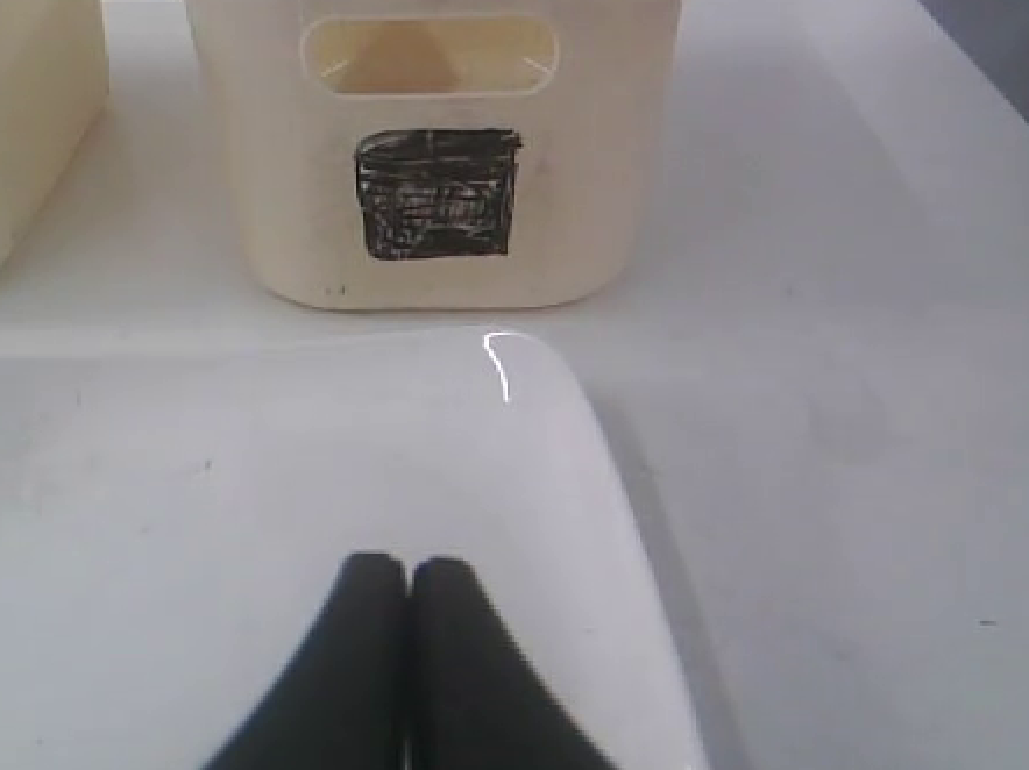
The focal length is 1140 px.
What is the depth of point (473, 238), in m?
0.41
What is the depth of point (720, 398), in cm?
39.9
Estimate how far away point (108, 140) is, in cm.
58.8
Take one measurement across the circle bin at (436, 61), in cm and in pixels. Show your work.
Physical size: about 15.2 cm
Opposite edges: (203, 62), (669, 62)
Size in pixels = 669 - 203 = 466 px
